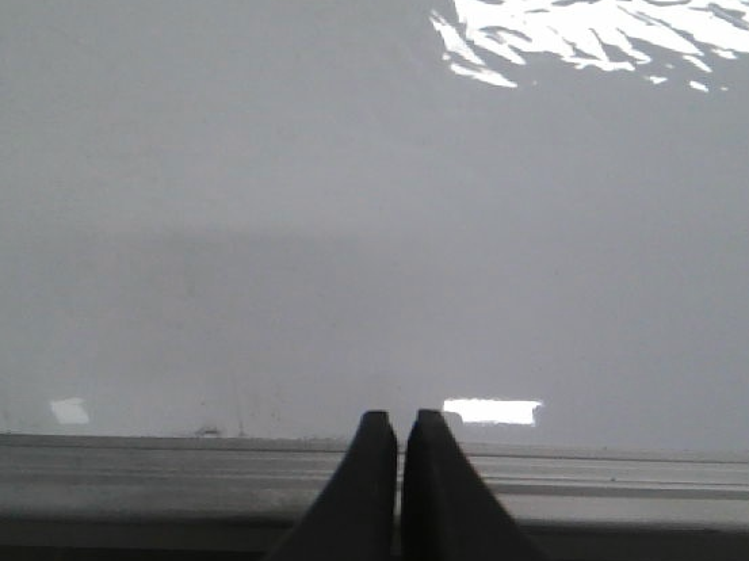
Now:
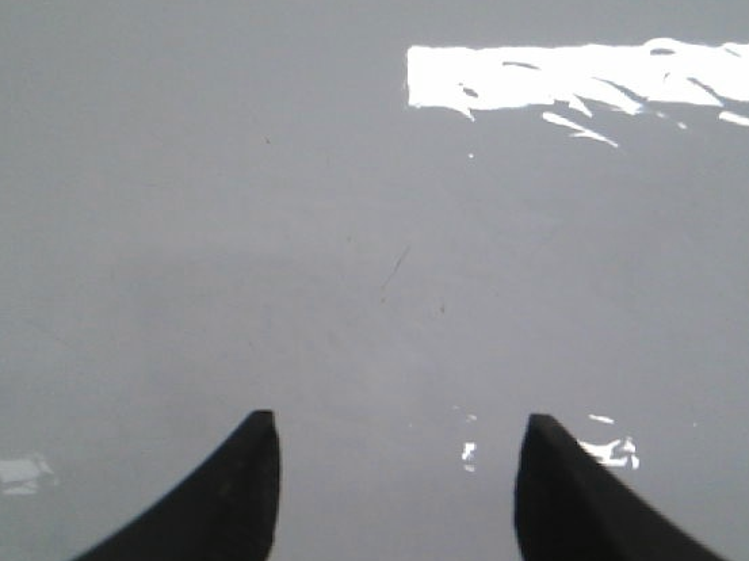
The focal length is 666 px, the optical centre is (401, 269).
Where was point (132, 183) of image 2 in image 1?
out of view
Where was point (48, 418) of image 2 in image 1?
[67, 123]
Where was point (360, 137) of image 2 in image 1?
out of view
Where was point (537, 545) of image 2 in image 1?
on the gripper
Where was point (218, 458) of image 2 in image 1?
on the gripper
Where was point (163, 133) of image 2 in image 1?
out of view
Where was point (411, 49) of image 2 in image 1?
out of view
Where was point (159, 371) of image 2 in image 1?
[192, 76]
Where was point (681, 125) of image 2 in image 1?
out of view
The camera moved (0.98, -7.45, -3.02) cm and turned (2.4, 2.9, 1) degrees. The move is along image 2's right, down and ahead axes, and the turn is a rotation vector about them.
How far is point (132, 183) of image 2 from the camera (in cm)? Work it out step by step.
Same point in image 1: out of view, so can't triangulate
Depth by eye ≈ 21.3 cm
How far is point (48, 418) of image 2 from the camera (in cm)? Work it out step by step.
Same point in image 1: (67, 123)
Lens distortion: small
Without the rotation = (67, 123) rotated by (-2.4, -2.9, -1) degrees = (24, 155)
Shift in y = 155 - 418 = -263 px
Pixels from centre = 155 - 269 = -114 px
Depth = (focal length * move down - pixels from centre * move ahead) / shift = (666 * (-7.45) - (-114) * (-3.02)) / (-263) = (-4961.7 - 344.28) / (-263) = -5305.98 / (-263) = 20.2 cm
